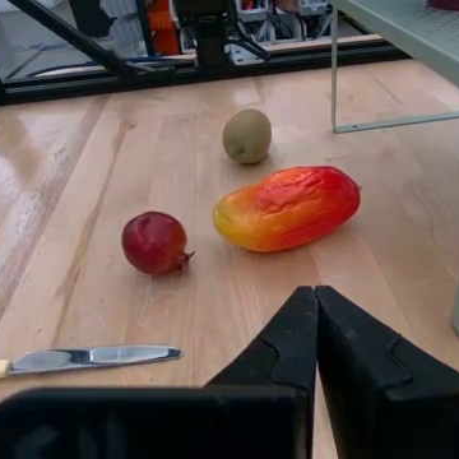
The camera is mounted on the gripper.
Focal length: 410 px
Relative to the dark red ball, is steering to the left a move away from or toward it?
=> toward
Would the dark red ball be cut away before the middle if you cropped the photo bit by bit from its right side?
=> no
